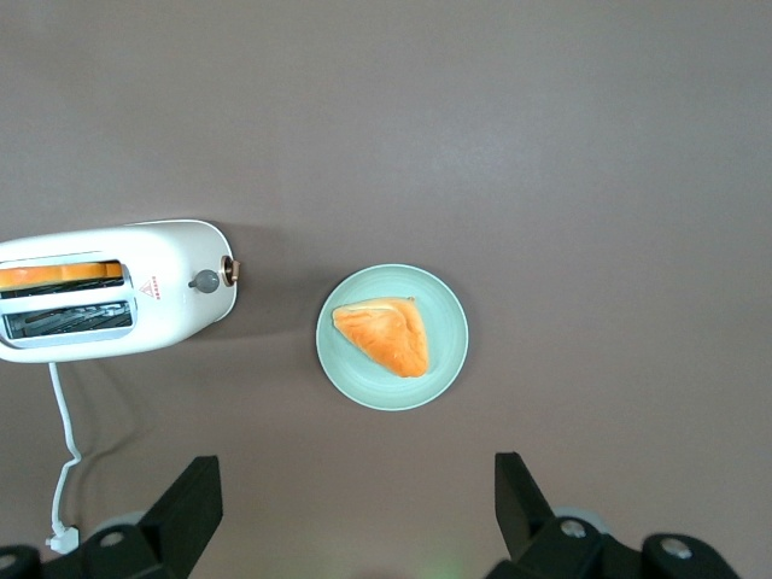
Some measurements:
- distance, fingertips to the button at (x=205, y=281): 366 mm
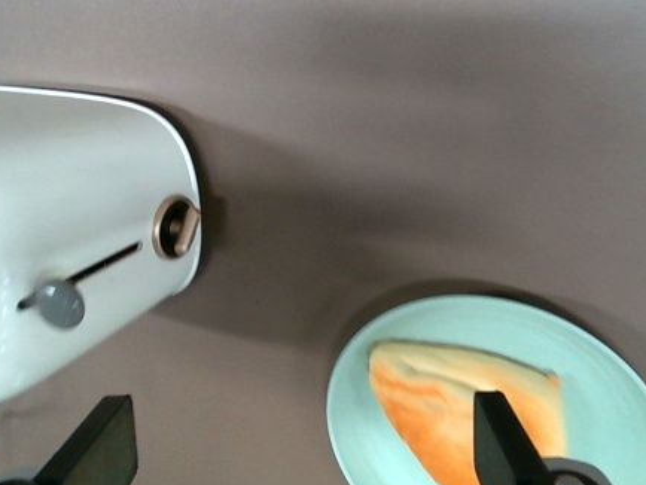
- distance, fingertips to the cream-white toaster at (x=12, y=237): 169 mm
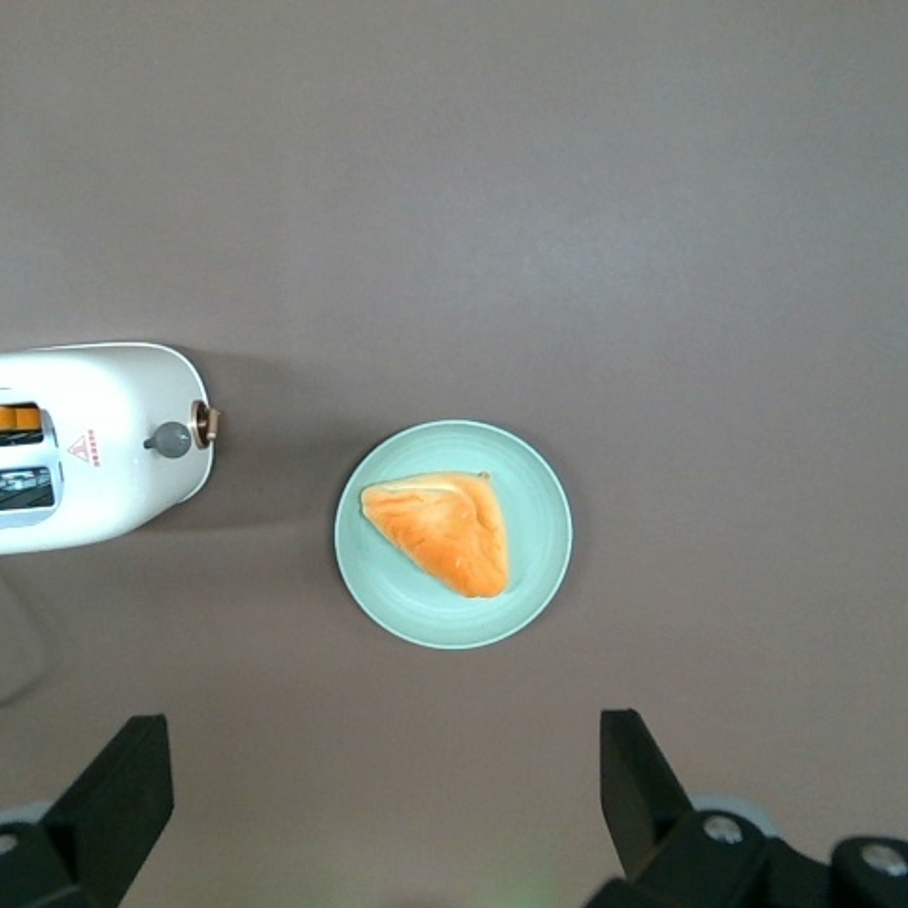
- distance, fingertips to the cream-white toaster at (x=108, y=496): 372 mm
